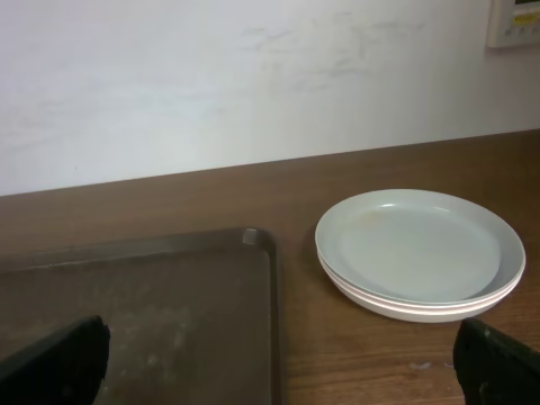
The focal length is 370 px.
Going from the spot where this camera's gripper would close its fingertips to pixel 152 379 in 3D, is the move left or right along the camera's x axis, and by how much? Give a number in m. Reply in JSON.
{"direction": "left", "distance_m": 0.093}

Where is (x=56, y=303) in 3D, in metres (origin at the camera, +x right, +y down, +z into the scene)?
(-0.220, 0.104, 0.381)

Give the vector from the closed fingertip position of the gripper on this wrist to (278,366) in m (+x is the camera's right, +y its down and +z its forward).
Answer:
(0.004, 0.088, 0.178)

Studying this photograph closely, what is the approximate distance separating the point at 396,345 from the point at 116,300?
0.881ft

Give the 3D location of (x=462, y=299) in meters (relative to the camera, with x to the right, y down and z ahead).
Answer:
(0.149, 0.075, 0.276)

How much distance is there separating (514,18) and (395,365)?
542 mm

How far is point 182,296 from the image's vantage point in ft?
1.184

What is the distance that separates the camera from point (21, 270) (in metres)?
0.442

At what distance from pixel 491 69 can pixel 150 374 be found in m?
0.630

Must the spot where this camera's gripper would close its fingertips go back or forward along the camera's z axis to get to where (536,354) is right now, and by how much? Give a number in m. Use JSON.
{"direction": "back", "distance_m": 0.025}

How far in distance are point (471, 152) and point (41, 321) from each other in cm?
60.6

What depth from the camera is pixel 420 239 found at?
14.93 inches

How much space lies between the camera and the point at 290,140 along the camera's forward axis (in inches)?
24.33

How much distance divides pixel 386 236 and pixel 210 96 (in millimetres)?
354

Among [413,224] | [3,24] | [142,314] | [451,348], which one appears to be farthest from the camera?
[3,24]

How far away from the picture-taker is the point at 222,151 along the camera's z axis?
624mm

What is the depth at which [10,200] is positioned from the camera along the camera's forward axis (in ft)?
2.098

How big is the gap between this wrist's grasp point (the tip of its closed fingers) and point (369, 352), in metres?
0.215

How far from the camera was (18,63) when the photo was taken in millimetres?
549

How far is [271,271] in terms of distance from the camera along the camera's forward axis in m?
0.376

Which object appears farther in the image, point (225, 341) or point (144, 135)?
point (144, 135)

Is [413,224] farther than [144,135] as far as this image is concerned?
No

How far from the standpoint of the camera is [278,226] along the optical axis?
0.452 metres

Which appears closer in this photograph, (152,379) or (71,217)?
(152,379)

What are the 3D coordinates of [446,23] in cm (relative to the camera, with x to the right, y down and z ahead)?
(26.3, -26.8, 53.3)

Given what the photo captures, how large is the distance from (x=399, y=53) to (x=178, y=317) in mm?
490

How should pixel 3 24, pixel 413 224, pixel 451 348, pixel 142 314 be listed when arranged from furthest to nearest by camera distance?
pixel 3 24
pixel 413 224
pixel 142 314
pixel 451 348
